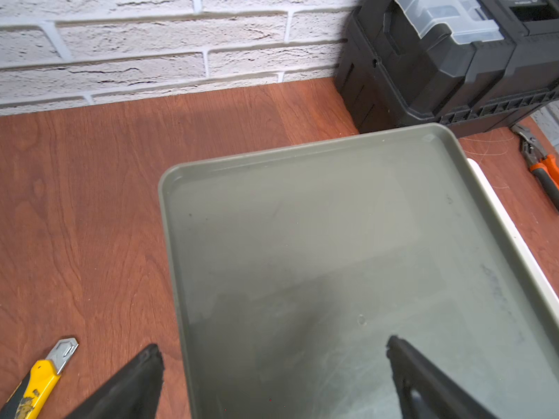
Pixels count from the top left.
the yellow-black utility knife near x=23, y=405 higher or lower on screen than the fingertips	Lower
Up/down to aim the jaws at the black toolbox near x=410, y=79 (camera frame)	Up
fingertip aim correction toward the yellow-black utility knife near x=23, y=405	Left 25.5 centimeters, down 17.6 centimeters
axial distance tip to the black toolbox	29.4 centimeters
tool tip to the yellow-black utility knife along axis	6.7 centimeters
